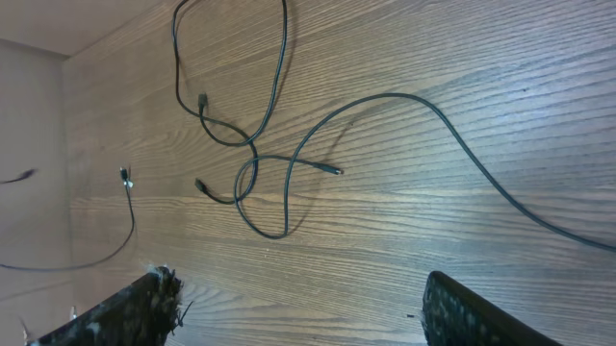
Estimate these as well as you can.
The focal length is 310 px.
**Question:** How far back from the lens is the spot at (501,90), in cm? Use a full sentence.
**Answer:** The distance from the camera to the spot at (501,90) is 30.3 centimeters.

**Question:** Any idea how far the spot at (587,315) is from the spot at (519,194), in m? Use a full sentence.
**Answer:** distance from the spot at (587,315) to the spot at (519,194) is roughly 0.116 meters

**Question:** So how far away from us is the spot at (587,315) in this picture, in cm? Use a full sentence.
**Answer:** From the viewpoint of this photo, the spot at (587,315) is 27.4 centimeters away.

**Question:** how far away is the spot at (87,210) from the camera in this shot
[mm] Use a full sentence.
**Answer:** Seen from the camera, the spot at (87,210) lies at a depth of 796 millimeters.

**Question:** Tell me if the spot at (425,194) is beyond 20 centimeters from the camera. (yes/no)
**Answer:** yes

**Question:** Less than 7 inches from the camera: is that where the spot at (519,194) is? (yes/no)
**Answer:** no

